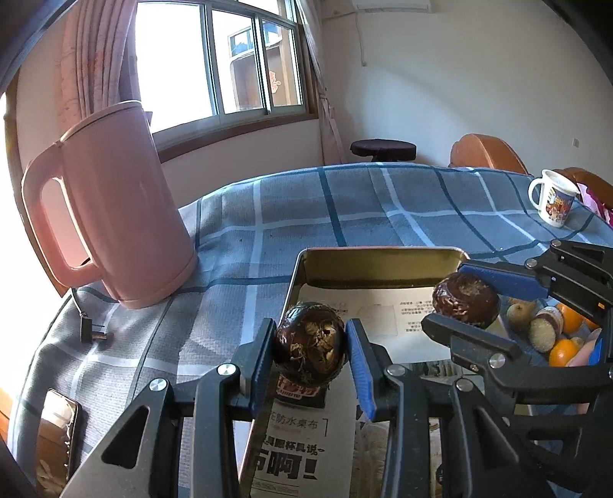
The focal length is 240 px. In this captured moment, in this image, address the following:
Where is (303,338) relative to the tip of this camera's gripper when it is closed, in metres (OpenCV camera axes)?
(-0.002, -0.002, -0.030)

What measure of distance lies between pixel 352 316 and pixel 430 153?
250.7 cm

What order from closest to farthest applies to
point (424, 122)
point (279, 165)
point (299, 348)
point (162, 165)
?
point (299, 348) < point (162, 165) < point (279, 165) < point (424, 122)

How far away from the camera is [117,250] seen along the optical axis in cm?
19.1

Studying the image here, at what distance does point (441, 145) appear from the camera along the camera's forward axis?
1907mm

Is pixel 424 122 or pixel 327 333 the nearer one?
pixel 327 333

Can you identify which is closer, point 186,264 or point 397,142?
point 186,264

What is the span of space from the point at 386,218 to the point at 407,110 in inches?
91.51

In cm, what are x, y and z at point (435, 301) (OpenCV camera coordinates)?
(6.4, 1.9, 10.7)

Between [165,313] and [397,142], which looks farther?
[397,142]

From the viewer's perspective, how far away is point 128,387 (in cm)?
13.7

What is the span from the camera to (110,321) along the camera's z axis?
20.9cm

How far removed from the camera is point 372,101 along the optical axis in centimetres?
196.1

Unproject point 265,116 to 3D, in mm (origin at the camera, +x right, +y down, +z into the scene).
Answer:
(-319, -1093, 1475)

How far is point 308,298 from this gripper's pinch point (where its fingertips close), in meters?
0.079

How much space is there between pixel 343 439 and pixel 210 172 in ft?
4.190

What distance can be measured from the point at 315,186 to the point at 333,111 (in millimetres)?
2253

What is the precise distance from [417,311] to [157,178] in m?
0.303

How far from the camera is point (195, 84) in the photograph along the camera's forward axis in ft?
3.007

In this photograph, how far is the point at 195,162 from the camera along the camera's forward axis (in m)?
1.000

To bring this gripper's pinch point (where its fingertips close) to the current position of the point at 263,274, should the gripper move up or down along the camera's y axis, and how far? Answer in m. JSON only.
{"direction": "up", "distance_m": 0.024}

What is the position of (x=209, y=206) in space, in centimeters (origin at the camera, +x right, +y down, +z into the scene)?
(-15.8, -9.1, 34.3)

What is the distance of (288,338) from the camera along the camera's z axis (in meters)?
0.101

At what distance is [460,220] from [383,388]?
0.327 metres

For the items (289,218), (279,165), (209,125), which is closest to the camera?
(289,218)

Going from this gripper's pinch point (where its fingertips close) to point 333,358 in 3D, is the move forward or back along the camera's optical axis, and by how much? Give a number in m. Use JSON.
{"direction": "back", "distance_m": 0.031}

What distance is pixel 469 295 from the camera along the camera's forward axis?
9.5 cm
